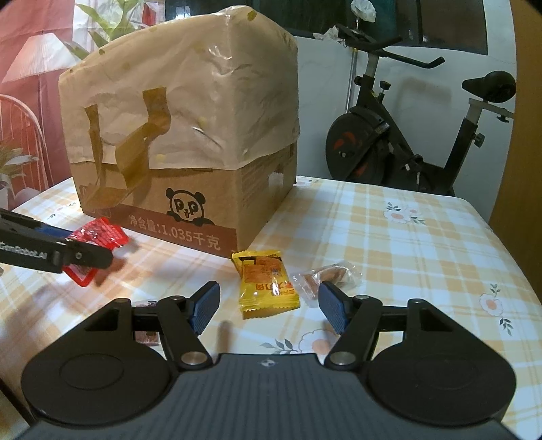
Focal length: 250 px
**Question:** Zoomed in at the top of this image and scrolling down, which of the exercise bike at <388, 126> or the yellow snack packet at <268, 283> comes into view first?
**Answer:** the exercise bike

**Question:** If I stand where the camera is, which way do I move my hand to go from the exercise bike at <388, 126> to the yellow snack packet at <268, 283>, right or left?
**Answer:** left

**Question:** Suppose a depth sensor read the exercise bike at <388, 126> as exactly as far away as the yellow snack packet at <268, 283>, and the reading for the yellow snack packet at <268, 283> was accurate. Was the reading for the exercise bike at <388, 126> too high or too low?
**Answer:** too low

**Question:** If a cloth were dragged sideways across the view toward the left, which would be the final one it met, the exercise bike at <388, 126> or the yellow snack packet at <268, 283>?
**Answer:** the yellow snack packet

